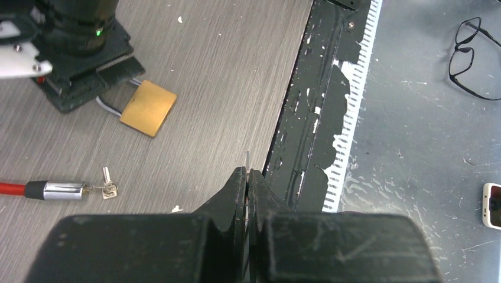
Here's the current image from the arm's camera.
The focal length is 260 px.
Q: Turn the picture upside down. Is the thin metal blade at (247, 158) now to the left or right of the padlock at (147, 107)?
A: Left
Q: If the image were flipped only top to bottom, which side of the thin metal blade at (247, 158) would the padlock at (147, 107) be on, right or left?
A: Left
